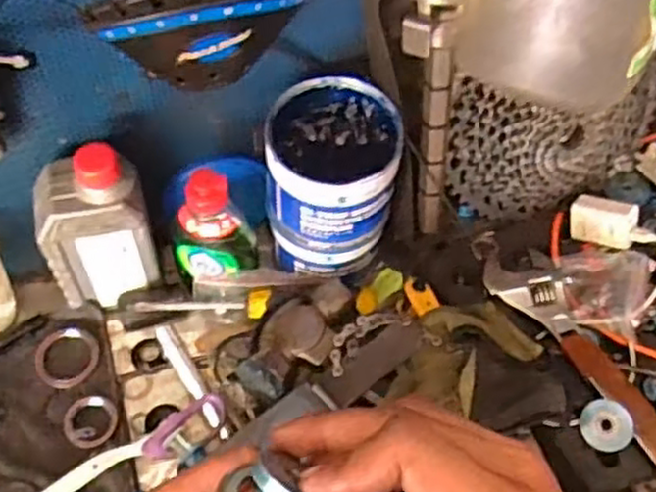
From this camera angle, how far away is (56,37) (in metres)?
0.48

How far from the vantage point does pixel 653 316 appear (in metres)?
0.60

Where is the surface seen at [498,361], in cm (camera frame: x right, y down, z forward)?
(12.6, 8.5, 54.4)

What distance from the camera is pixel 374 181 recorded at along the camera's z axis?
52.5 cm

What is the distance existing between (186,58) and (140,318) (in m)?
0.24

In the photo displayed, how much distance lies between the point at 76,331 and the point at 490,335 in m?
0.34

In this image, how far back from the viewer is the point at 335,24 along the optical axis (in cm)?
55.1

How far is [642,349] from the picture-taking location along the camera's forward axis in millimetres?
587

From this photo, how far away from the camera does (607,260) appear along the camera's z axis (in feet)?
2.00

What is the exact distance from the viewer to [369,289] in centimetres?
65.2

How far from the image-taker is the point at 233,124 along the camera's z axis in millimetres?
607

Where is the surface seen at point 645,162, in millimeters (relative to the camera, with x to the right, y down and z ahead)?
(295, -78, 682)

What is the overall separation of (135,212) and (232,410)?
0.18 m

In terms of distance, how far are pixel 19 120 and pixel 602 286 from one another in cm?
46.5

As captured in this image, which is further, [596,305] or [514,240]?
[514,240]

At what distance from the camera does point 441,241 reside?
2.169 ft

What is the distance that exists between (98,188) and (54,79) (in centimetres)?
8.1

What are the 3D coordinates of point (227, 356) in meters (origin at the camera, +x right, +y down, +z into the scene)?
(-0.084, 0.091, 0.607)

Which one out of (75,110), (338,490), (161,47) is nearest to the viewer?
(338,490)

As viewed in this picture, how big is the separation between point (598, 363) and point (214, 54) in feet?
1.20

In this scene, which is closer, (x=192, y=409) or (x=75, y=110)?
(x=75, y=110)

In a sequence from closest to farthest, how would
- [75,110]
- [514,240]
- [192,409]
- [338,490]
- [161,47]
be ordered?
1. [338,490]
2. [161,47]
3. [75,110]
4. [192,409]
5. [514,240]

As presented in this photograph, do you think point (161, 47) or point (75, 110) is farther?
point (75, 110)
